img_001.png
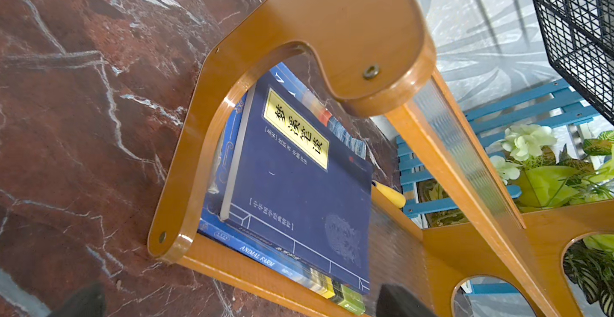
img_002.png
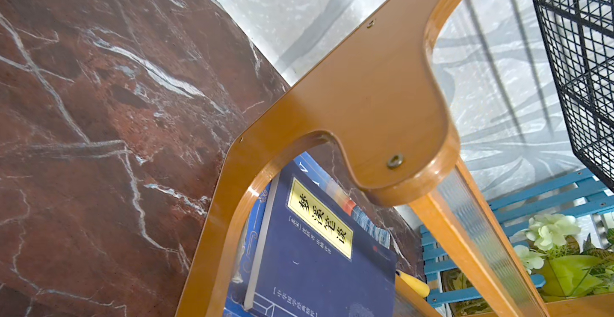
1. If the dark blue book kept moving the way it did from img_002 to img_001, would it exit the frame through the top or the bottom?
the top
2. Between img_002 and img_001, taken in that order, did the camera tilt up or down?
down
